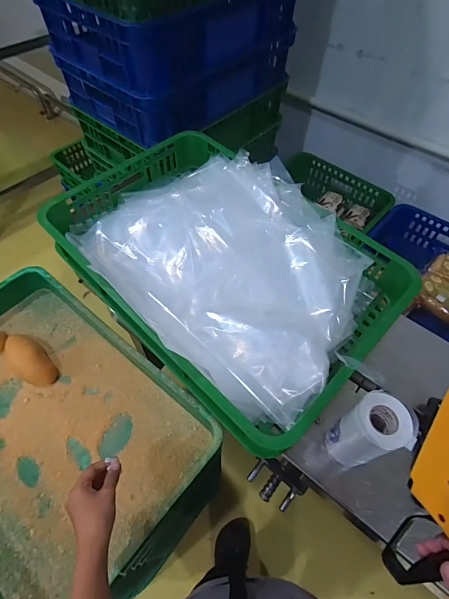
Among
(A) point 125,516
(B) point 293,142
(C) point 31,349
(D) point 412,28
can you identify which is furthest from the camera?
(B) point 293,142

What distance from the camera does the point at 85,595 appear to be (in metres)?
0.376

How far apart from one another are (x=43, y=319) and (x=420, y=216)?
1208 millimetres

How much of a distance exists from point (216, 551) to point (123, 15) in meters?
1.506

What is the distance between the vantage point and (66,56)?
84.0cm

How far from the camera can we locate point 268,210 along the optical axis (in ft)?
2.309

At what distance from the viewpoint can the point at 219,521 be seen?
3.924 feet

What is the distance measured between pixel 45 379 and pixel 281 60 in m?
1.100

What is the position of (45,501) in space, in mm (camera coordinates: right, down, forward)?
(-318, 360, 602)

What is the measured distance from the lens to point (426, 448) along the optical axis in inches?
11.18

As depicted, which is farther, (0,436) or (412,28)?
(412,28)

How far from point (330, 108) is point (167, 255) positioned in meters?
1.064

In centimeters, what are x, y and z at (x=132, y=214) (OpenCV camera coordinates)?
(-19.3, -18.0, 71.1)

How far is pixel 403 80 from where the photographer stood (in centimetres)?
109.1

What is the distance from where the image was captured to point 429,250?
1.202m

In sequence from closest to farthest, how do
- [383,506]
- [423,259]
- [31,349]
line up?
1. [383,506]
2. [31,349]
3. [423,259]

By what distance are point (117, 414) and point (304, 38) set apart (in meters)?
1.342

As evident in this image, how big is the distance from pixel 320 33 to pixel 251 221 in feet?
2.966

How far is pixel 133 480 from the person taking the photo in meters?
0.616

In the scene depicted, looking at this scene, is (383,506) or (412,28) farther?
(412,28)

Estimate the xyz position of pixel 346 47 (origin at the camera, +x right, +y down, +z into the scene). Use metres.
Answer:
(0.409, -0.848, 1.138)

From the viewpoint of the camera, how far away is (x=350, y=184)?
4.149 feet

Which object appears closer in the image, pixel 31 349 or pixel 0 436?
pixel 0 436
